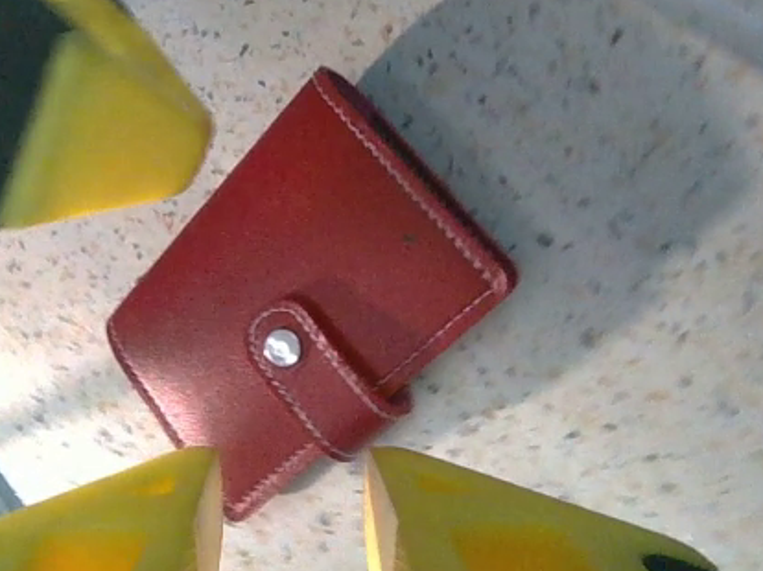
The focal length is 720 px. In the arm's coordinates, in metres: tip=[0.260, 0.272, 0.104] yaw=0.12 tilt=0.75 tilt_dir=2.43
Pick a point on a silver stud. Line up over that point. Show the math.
Silver stud: at (281, 347)
Where the gripper would land: (502, 382)
Offset right in the picture ≈ -0.047 m
Offset up in the picture ≈ 0.009 m
Picture right, in the arm's axes = (cos(yaw), sin(yaw)) = (cos(0.12), sin(0.12)) = (0.993, 0.120)
Picture up, in the arm's axes = (-sin(yaw), cos(yaw)) = (-0.120, 0.993)
Move = offset right × picture right + offset up × picture up = -0.047 × (0.993, 0.120) + 0.009 × (-0.120, 0.993) = (-0.048, 0.003) m
New position = tip + move = (0.260, 0.272) + (-0.048, 0.003) = (0.212, 0.275) m
Distance to move = √((-0.048)² + 0.003²) = 0.048 m
Lined up to begin with (within 0.02 m)? 0.048 ≥ 0.02, so no
